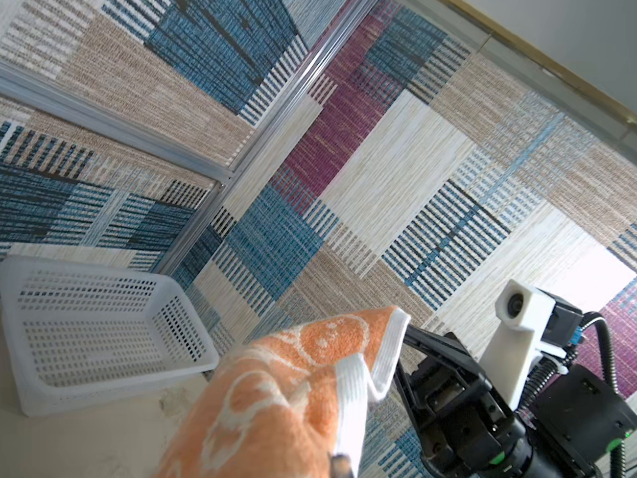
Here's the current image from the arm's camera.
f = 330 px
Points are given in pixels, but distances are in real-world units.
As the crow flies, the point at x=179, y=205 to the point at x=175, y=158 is 17.3 centimeters.
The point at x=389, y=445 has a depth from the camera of 70.1 centimeters.
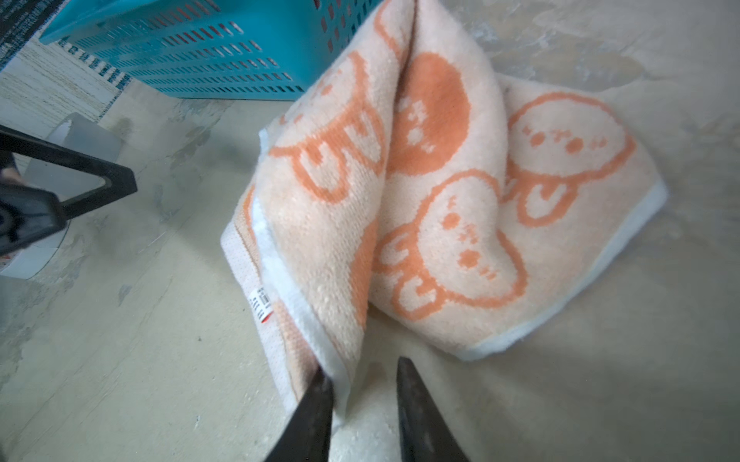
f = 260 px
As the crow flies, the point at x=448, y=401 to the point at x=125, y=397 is 21.9 centimeters.
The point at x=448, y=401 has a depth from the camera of 10.8 centimeters.
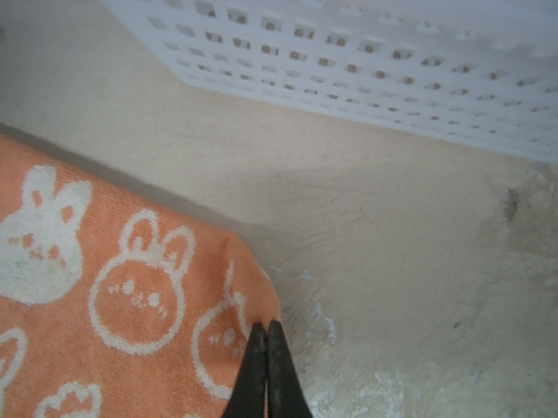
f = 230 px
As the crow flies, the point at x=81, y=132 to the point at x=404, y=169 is 20.0 centimeters.
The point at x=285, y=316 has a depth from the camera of 13.3 centimeters.
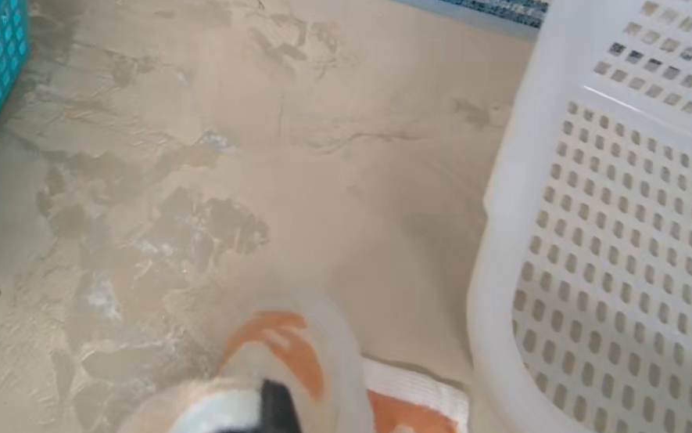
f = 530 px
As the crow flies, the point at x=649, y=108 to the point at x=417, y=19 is 14.6 centimeters.
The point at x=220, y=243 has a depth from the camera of 28.0 centimeters.
